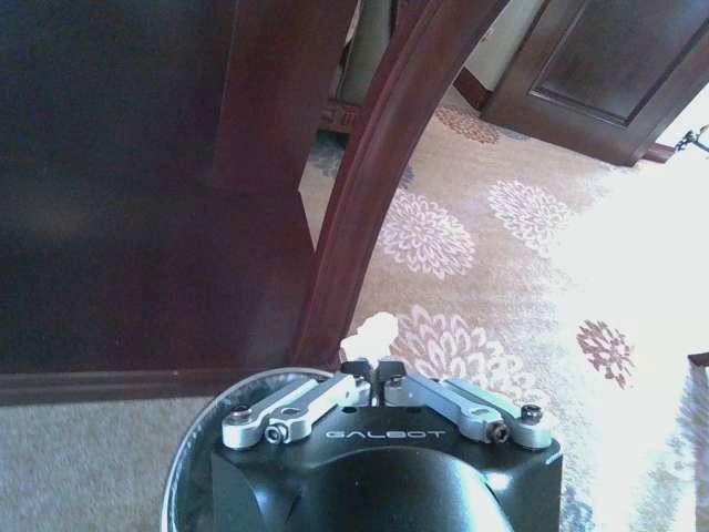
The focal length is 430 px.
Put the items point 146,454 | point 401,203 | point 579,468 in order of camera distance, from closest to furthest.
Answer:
point 146,454 → point 579,468 → point 401,203

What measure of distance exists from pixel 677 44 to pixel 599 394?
1594 millimetres

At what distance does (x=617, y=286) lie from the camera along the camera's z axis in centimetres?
129.1

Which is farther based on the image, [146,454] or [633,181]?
[633,181]

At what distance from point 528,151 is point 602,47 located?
47.1 centimetres

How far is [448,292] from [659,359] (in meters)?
0.605

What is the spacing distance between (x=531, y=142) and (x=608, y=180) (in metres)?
0.387

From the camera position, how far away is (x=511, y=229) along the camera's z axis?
4.290ft

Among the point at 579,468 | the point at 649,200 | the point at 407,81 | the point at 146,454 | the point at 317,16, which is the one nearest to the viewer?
the point at 407,81

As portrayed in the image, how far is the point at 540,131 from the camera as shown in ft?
6.390

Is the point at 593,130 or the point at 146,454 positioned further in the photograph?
the point at 593,130

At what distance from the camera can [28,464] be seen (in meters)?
0.517

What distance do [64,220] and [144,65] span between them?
26.8 centimetres

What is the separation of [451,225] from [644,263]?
769 mm

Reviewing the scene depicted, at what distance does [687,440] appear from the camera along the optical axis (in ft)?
3.060

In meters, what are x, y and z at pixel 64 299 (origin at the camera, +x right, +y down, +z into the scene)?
(-0.407, 0.044, 0.614)

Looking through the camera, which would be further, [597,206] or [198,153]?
[597,206]

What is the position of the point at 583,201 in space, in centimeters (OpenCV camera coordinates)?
(89.3, -26.0, 165.1)

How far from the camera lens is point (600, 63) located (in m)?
1.753

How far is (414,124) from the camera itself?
457 millimetres

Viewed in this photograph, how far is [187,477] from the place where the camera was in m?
0.354

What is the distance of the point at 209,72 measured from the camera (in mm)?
703

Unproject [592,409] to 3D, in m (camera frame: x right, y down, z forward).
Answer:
(0.505, 0.293, 0.899)
